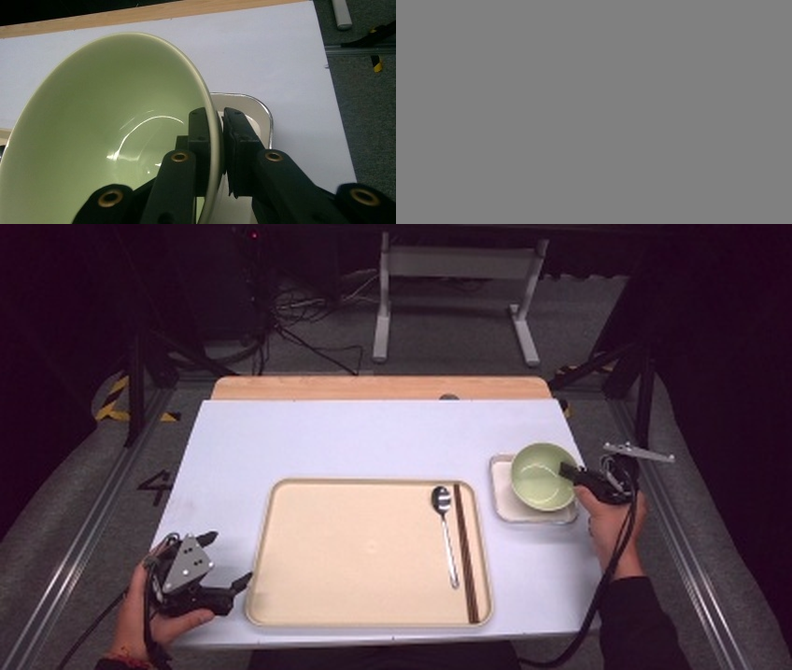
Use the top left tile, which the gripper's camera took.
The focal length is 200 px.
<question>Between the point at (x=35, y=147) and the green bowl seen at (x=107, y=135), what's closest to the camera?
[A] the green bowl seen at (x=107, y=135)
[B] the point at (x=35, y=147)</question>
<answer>[B] the point at (x=35, y=147)</answer>
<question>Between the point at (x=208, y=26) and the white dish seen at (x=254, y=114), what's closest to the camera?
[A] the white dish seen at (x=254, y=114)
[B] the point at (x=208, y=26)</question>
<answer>[A] the white dish seen at (x=254, y=114)</answer>
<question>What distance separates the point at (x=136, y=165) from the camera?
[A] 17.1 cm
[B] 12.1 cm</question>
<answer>[A] 17.1 cm</answer>
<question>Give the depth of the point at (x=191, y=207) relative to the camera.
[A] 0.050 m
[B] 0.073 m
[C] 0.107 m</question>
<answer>[A] 0.050 m</answer>
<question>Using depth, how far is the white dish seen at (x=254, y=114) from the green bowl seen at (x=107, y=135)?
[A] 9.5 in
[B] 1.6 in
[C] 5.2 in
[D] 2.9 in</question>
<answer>[C] 5.2 in</answer>
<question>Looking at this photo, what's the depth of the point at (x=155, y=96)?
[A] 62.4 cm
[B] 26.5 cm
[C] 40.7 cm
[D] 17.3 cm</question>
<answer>[D] 17.3 cm</answer>
